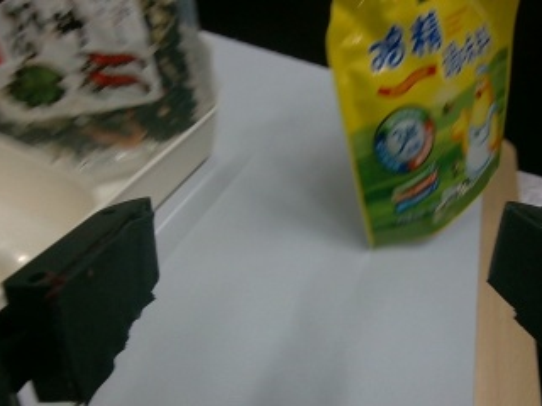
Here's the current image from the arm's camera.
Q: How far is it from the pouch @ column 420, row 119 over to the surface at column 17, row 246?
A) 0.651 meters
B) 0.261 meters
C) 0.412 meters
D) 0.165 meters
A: B)
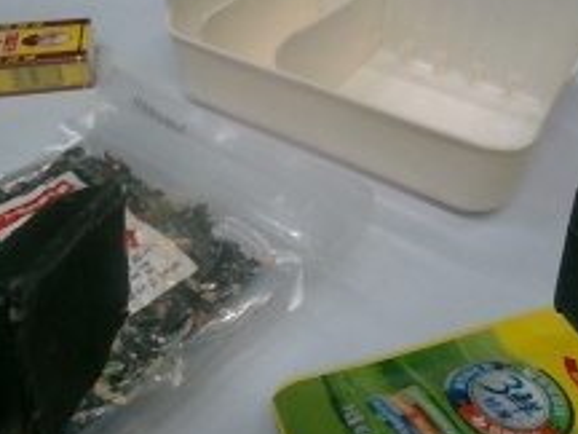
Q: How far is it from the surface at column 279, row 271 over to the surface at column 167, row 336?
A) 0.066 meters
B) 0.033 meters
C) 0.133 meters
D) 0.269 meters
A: A)
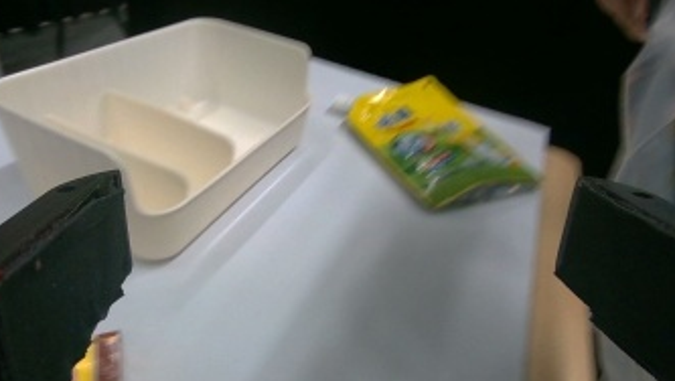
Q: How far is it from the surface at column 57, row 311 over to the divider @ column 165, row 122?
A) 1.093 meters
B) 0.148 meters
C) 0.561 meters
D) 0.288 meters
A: D)
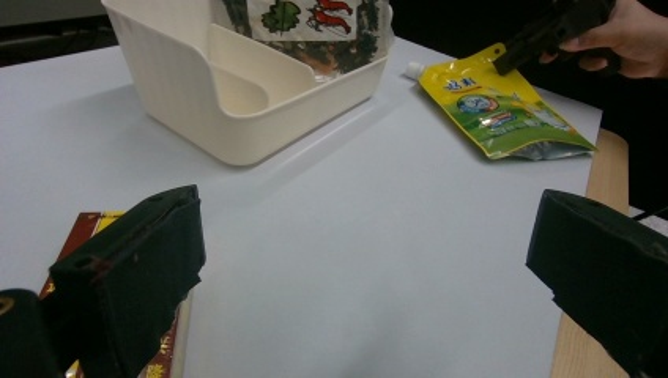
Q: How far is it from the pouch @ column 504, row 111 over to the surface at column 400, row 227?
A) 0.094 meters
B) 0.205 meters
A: B)
